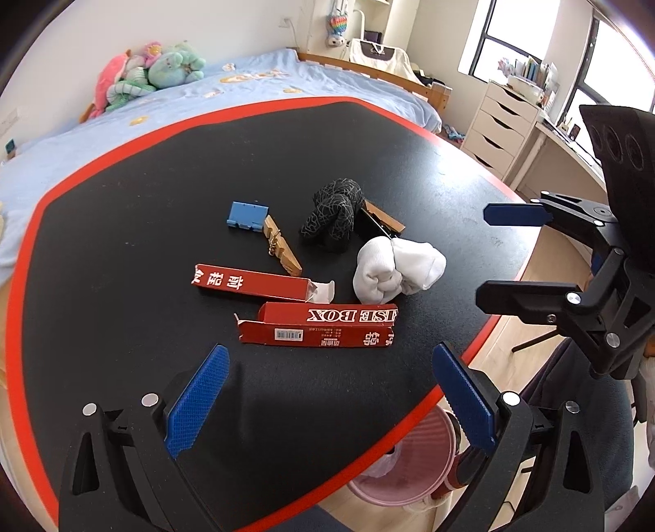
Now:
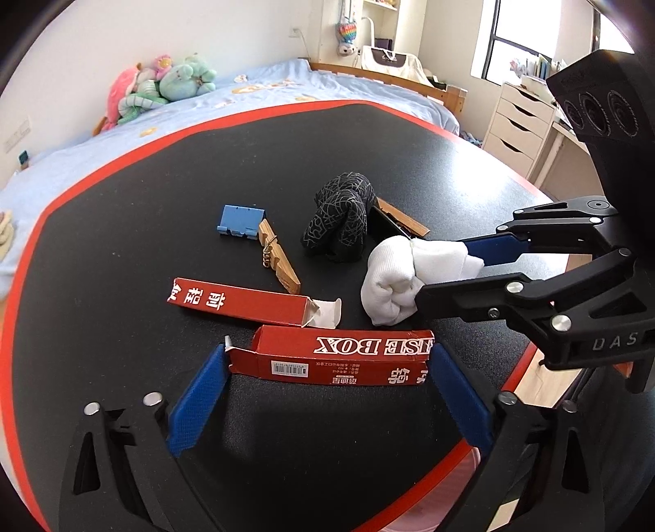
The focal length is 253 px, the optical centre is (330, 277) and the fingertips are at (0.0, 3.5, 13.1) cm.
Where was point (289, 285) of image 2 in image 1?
[292, 270]
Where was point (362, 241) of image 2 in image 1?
[348, 237]
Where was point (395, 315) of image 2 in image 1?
[380, 298]
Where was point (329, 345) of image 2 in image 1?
[318, 315]
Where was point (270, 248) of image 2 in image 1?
[276, 240]
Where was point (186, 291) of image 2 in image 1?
[208, 275]
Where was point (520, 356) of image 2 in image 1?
[478, 330]
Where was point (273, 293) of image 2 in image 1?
[281, 276]
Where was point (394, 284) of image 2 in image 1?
[379, 275]
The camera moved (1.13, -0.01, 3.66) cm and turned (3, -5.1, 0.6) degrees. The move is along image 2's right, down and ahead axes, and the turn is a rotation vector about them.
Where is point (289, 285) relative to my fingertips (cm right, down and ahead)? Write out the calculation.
In image 1: (292, 270)
Lens distortion: small
With the camera's turn undone = (292, 270) rotated by (-3, 5.1, -0.6) degrees = (315, 284)
Shift in x = 315 - 289 = 26 px
Pixels from centre = 315 - 330 = -15 px
Depth = (focal length * move right - pixels from centre * move ahead) / shift = (253 * 1.13 - (-15) * 3.66) / 26 = (285.89 - (-54.9)) / 26 = 340.79 / 26 = 13.1 cm
Right of the camera = (x - centre x) * depth / focal length = (289 - 330) * 13.1 / 253 = -2.1 cm
Down from the camera = (y - centre y) * depth / focal length = (285 - 277) * 13.1 / 253 = 0.4 cm
From the fingertips = (right, down, depth) - fingertips = (-2.1, 0.4, 13.1) - (0.0, 3.5, 13.1) = (-2.1, -3.1, 0.0) cm
Between the fingers? no
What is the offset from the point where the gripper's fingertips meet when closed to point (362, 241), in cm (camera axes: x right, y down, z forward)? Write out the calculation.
In image 1: (348, 237)
Lens distortion: small
With the camera's turn undone = (348, 237) rotated by (-3, 5.1, -0.6) degrees = (370, 250)
Shift in y = 250 - 241 = 9 px, too small to triangulate
Depth by eye: about 15.2 cm
Right of the camera = (x - centre x) * depth / focal length = (362 - 330) * 15.2 / 253 = 1.9 cm
Down from the camera = (y - centre y) * depth / focal length = (241 - 277) * 15.2 / 253 = -2.2 cm
From the fingertips = (right, down, depth) - fingertips = (1.9, -2.2, 15.2) - (0.0, 3.5, 13.1) = (1.9, -5.7, 2.1) cm
Between the fingers? no
